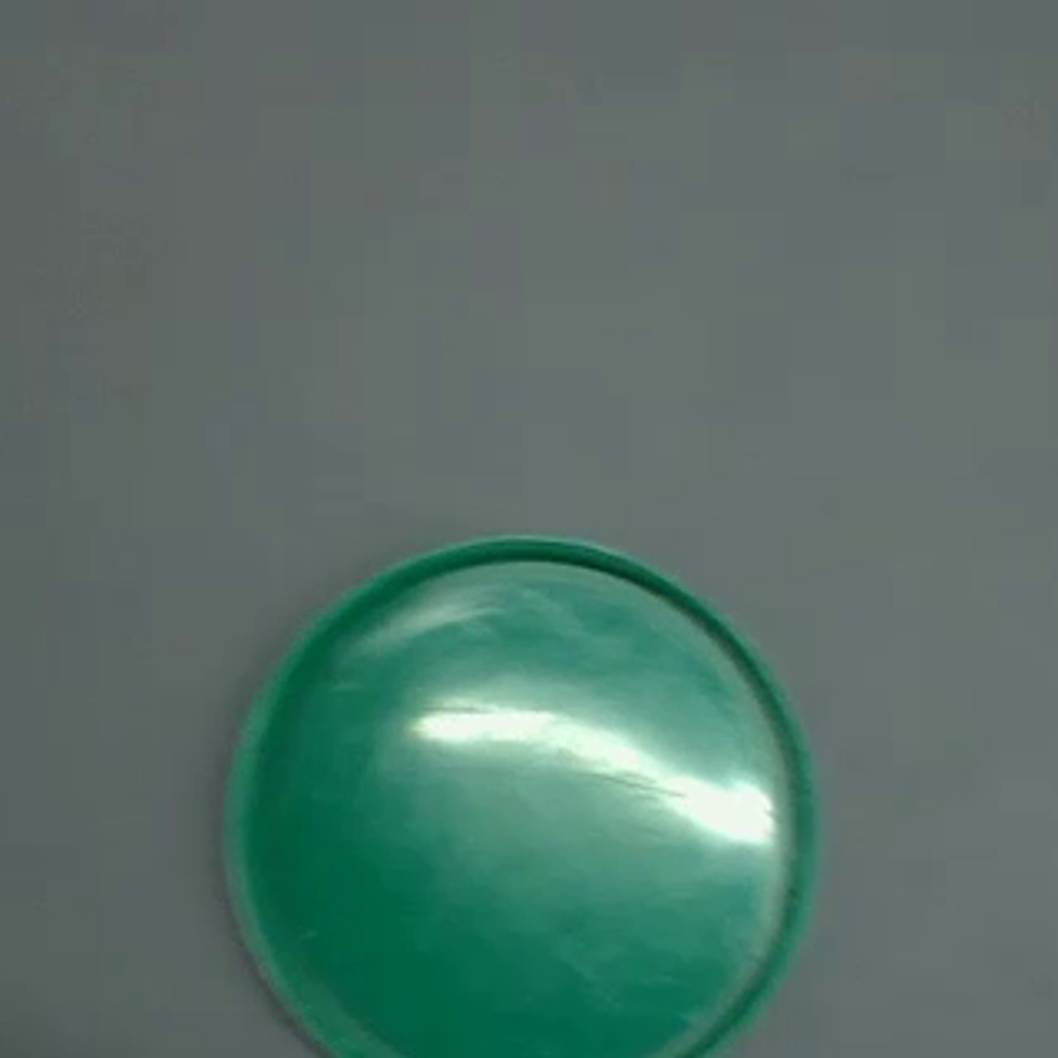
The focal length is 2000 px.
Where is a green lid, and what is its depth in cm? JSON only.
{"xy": [520, 831], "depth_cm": 30.0}
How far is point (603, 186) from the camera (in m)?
0.308
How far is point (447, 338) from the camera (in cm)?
30.5
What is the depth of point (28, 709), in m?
0.299
